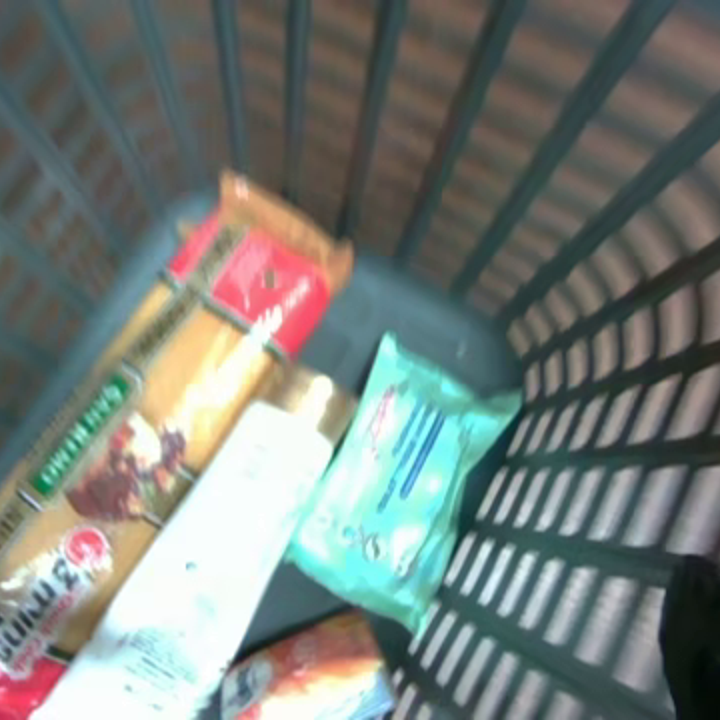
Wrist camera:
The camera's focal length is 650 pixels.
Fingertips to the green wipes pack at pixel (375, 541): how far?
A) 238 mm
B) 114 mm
A

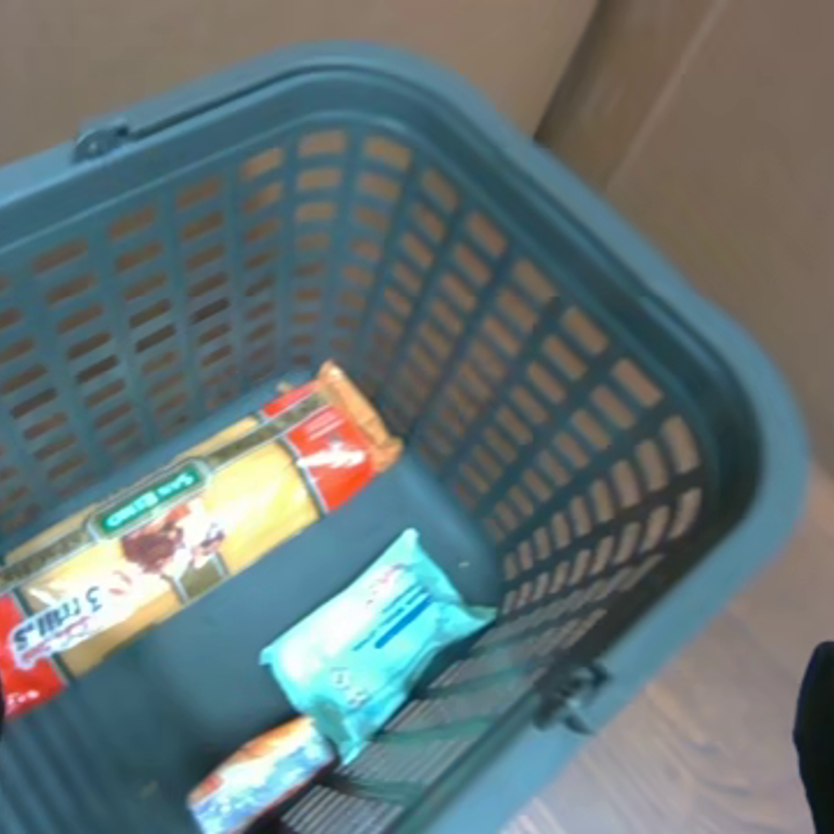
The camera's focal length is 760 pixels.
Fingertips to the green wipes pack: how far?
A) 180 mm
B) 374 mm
B

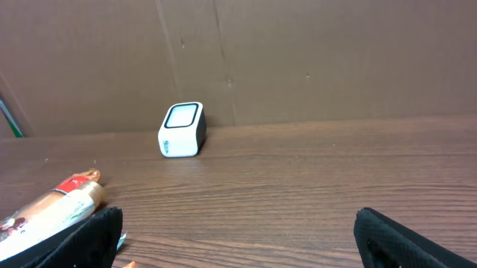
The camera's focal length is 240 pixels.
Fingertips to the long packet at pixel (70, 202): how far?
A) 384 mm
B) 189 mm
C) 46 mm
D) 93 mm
A

